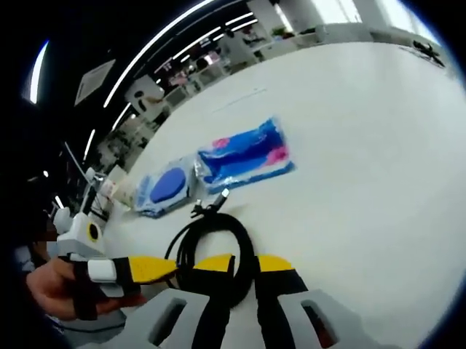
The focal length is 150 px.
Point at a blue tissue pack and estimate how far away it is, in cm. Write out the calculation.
Position in the image: (255, 155)
Edges: (196, 172), (286, 142)
Size in the image = √((286 - 196)² + (172 - 142)²) = 95 px
True size ≈ 13.7 cm
Distance = focal length × true size / size in the image = 150 × 13.7 / 95 = 21.6 cm
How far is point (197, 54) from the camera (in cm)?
219.9
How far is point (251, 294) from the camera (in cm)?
11.1
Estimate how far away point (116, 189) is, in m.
0.272
